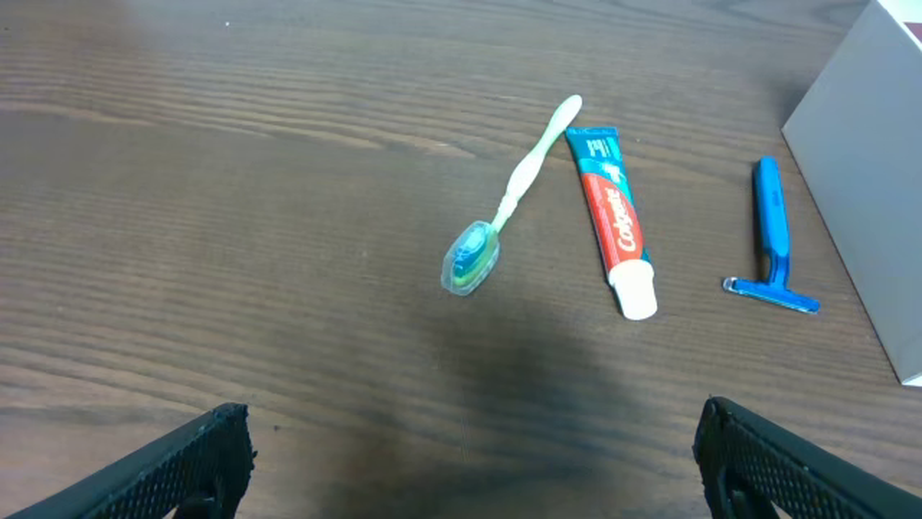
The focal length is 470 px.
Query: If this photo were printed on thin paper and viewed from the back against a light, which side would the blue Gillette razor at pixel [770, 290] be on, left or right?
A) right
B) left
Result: B
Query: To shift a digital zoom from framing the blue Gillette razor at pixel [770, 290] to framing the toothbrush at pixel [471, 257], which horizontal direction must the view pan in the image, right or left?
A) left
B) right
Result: A
